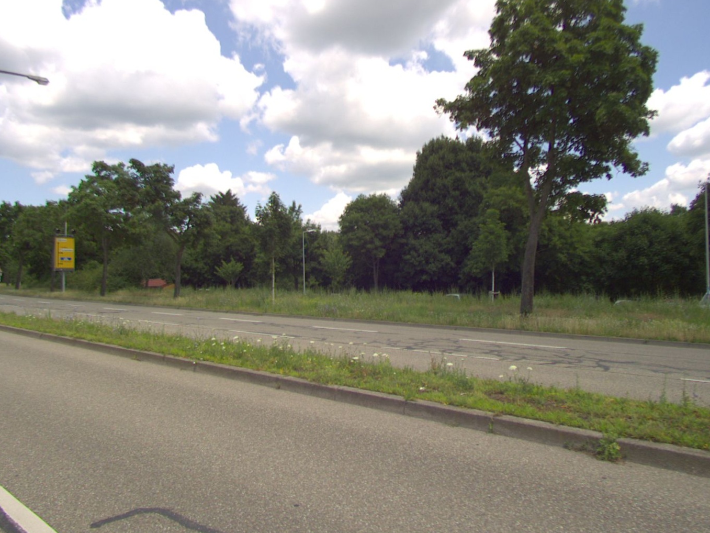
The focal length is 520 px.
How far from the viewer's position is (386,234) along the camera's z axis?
45.6 m

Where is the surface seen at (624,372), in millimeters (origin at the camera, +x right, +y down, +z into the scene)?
(4627, 1759, 9065)

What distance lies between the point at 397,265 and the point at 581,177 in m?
30.6

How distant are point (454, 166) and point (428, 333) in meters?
32.0

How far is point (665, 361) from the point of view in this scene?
34.6 feet

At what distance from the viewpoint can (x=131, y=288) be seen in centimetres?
5589

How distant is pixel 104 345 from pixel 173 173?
24998mm

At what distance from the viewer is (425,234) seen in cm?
4614

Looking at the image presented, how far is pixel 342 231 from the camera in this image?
46.8 meters

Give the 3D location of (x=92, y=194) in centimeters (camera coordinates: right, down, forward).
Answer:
(-2071, -553, 4083)

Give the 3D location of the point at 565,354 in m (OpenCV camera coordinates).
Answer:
(4.73, 1.93, 11.84)

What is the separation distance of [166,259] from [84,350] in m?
48.6

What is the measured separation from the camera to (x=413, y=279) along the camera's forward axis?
48.0m

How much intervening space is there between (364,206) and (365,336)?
3272 cm

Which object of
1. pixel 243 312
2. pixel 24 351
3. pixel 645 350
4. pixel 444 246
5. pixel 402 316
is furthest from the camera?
pixel 444 246

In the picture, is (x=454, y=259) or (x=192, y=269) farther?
(x=192, y=269)

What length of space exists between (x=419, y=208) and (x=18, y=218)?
4579 centimetres

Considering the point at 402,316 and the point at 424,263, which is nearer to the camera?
the point at 402,316

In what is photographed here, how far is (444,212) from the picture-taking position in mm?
45700

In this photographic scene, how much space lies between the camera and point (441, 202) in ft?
150

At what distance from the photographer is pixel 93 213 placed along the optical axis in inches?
1570

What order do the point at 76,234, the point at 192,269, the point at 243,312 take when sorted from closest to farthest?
the point at 243,312, the point at 76,234, the point at 192,269

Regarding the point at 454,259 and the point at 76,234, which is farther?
the point at 76,234
